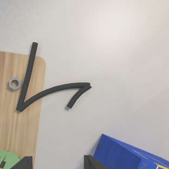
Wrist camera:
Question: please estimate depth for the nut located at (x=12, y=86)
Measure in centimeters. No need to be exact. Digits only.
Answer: 21

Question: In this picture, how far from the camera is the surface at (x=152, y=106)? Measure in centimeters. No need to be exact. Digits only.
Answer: 26

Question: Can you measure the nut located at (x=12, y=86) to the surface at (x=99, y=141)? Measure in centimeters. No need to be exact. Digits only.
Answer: 13

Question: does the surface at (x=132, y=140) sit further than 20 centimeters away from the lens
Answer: Yes

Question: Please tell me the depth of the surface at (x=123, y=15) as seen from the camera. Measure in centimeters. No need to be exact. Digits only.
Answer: 25

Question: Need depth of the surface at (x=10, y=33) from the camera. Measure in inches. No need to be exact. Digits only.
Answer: 9

